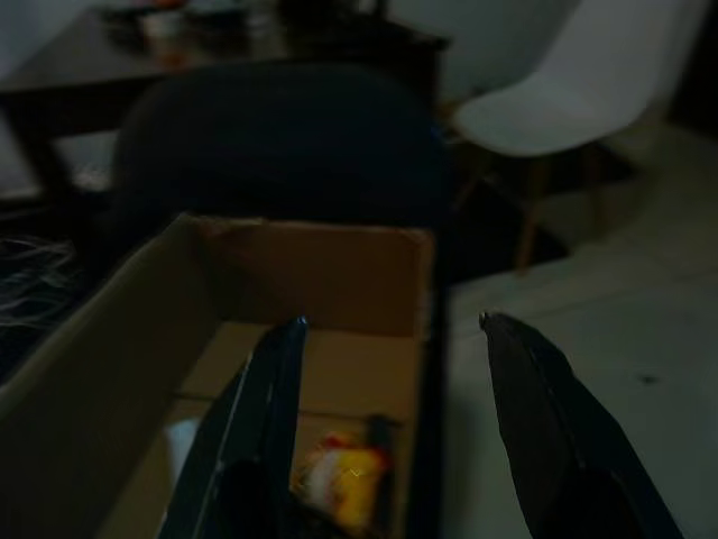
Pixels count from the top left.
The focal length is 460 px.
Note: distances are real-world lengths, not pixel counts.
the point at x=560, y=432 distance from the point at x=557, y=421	2 mm
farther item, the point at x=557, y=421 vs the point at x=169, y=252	the point at x=169, y=252
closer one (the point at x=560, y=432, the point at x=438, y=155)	the point at x=560, y=432
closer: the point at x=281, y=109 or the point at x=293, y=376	the point at x=293, y=376
